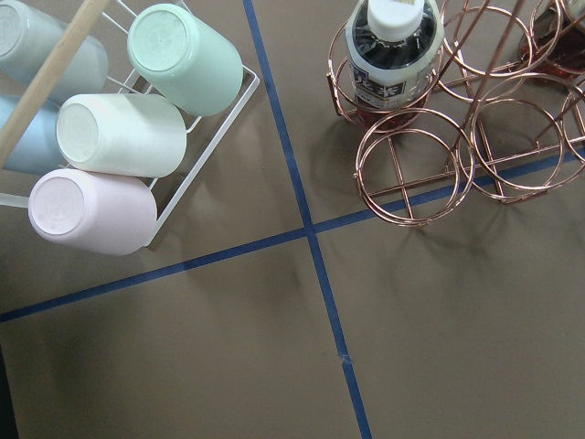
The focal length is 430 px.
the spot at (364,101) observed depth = 0.326m
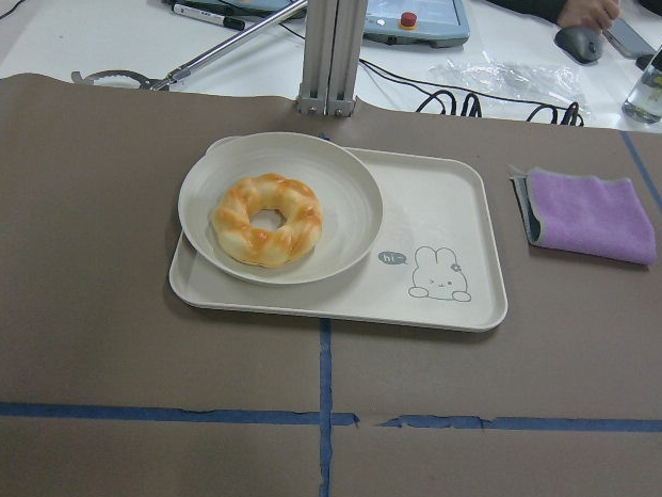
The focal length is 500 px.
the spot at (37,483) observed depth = 0.337m
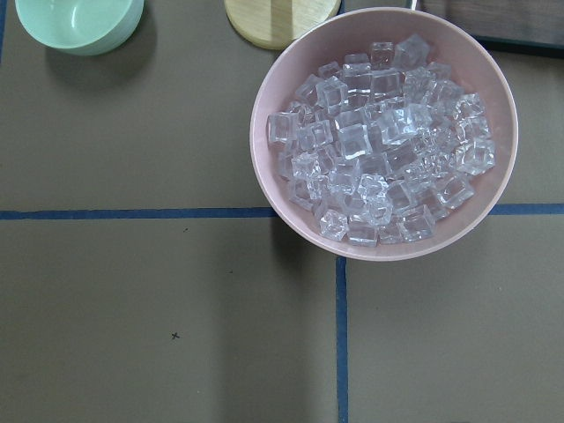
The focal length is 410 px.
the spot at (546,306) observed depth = 0.374m
